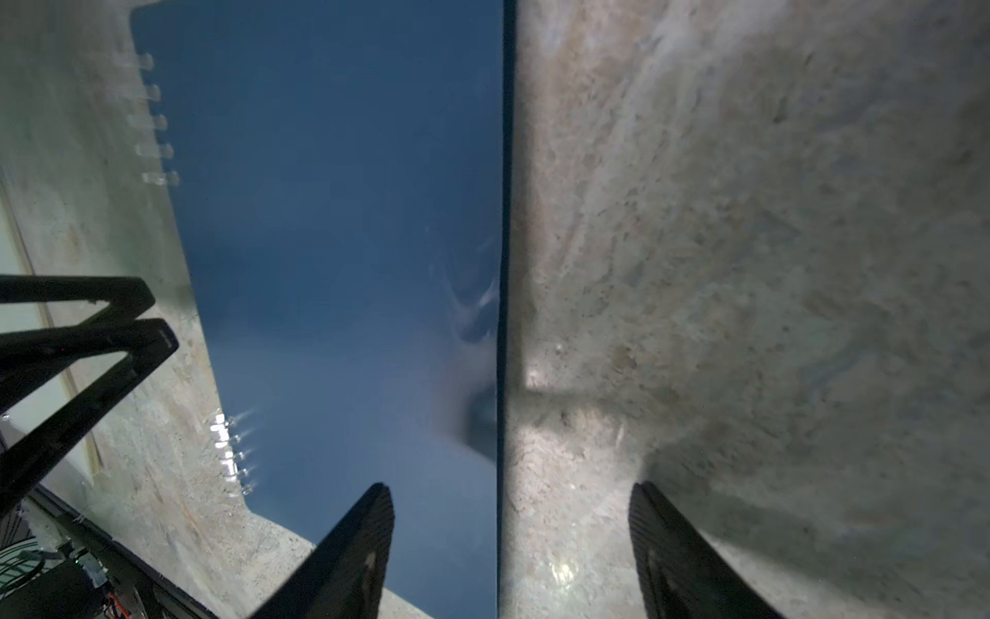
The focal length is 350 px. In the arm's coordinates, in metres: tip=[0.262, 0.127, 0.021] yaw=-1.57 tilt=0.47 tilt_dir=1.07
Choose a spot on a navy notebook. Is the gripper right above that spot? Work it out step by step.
Navy notebook: pixel (331, 108)
Where the gripper would land: (527, 459)
Offset right in the picture ≈ -0.062 m
Offset up in the picture ≈ 0.100 m
Picture right, in the arm's axes = (cos(yaw), sin(yaw)) = (cos(-1.57), sin(-1.57)) = (0.001, -1.000)
Picture up, in the arm's axes = (-sin(yaw), cos(yaw)) = (1.000, 0.001)
Move = offset right × picture right + offset up × picture up = -0.062 × (0.001, -1.000) + 0.100 × (1.000, 0.001) = (0.100, 0.062) m
Target = tip + move = (0.262, 0.127) + (0.100, 0.062) = (0.362, 0.189) m
Distance to move = √(0.100² + 0.062²) = 0.118 m
Lined up (within 0.02 m)? 0.118 ≥ 0.02, so no
